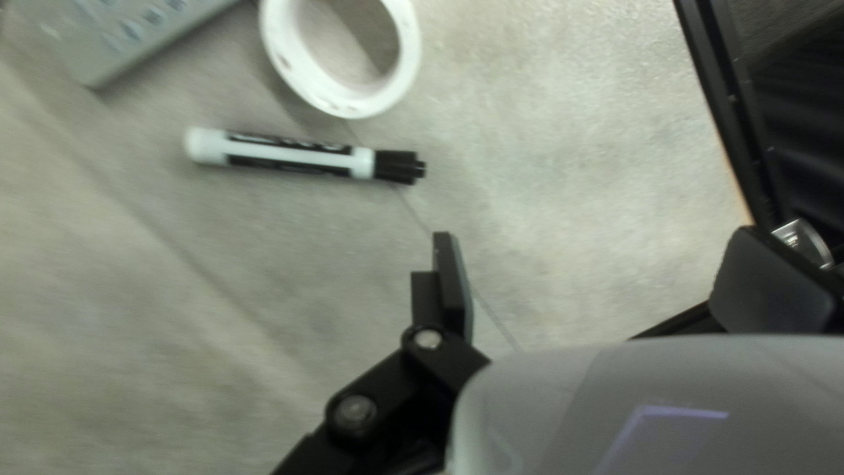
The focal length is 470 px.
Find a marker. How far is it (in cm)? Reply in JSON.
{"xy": [215, 147], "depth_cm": 21.5}
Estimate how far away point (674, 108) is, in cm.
23.7
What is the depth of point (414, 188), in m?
0.250
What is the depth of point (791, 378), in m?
0.075
